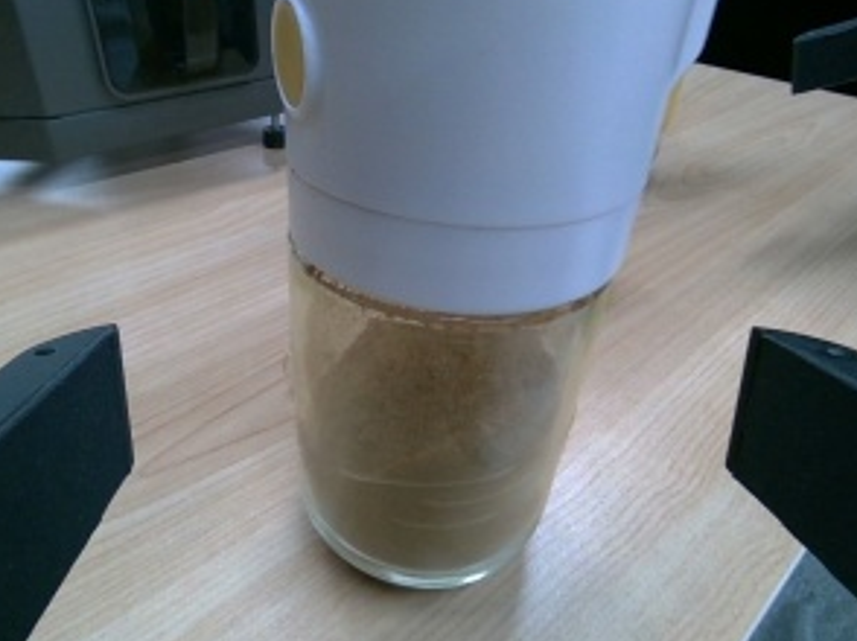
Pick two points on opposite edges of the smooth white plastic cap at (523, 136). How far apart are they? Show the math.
Real span: about 5.8 cm
Endpoints: (290, 136), (657, 136)
Span in the image = 657 - 290 = 367 px
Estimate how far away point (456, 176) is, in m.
0.090
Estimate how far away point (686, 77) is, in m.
0.541
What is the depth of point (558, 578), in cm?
15.5
